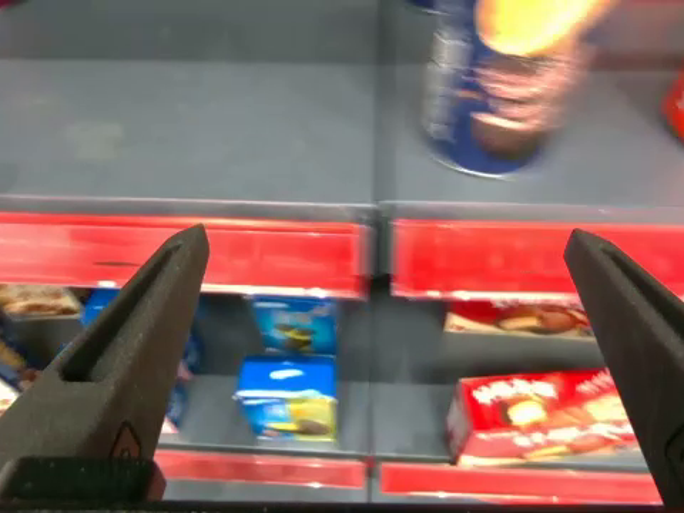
Tell me how far into the scene point <542, 227> sits, measured from the camera. [m]
0.225 meters

If I'm looking through this camera, how far away is point <342, 287>? [m]
0.242 meters

Estimate the true distance between point <517, 27> and point <542, 227>. [m]
0.093 meters

Tell me if point <244, 402> is beyond 0.29 meters from the camera. (Y/N)
Y

